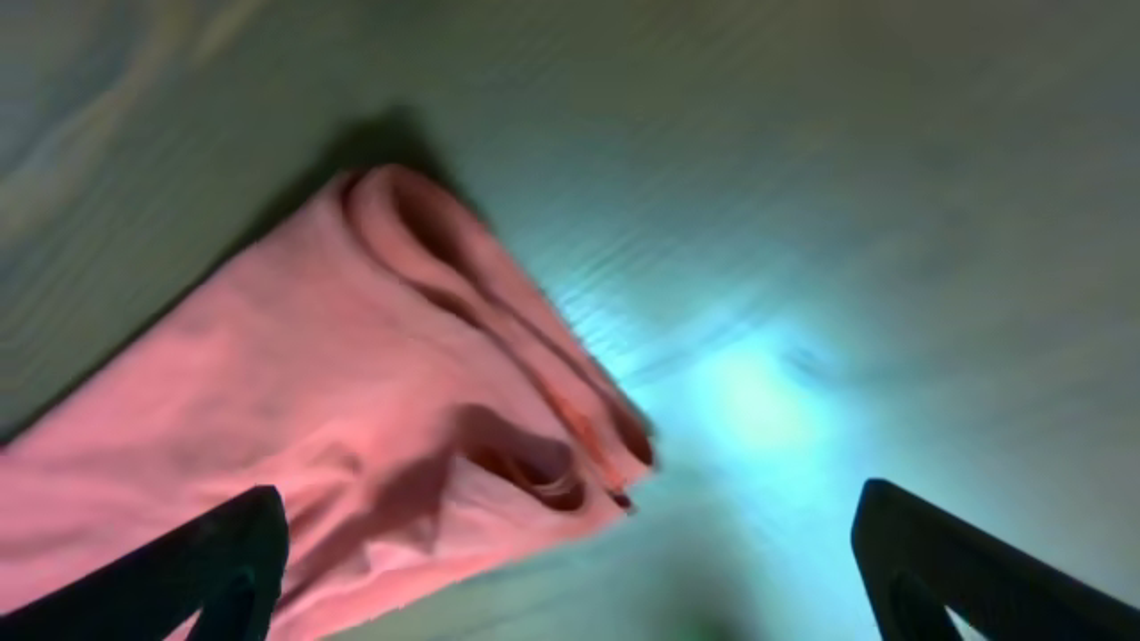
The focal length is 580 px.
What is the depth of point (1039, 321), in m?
0.182
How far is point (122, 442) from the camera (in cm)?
24.4
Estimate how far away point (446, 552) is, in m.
0.246
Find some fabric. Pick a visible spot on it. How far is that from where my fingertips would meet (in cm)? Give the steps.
Where the fingertips would meet: at (563, 530), depth: about 9.5 cm
Fabric: at (369, 376), depth: about 21.3 cm
Ahead = object depth - fingertip depth = 21.3 - 9.5 = 11.8 cm
Right of the fingertips: about -7.2 cm
Down from the fingertips: about -1.3 cm
Total distance = sqrt(ahead^2 + right^2 + down^2) = sqrt(11.8^2 + (-7.2)^2 + (-1.3)^2) = 13.9 cm
